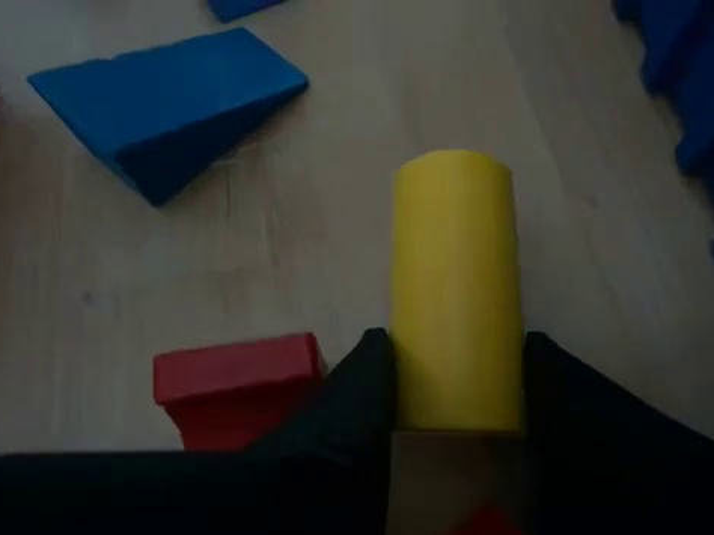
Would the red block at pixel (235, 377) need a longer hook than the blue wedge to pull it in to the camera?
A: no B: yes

A

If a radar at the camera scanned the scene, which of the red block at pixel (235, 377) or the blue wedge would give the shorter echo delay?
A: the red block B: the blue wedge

A

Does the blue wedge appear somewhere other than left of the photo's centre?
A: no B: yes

A

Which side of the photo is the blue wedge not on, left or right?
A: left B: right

B

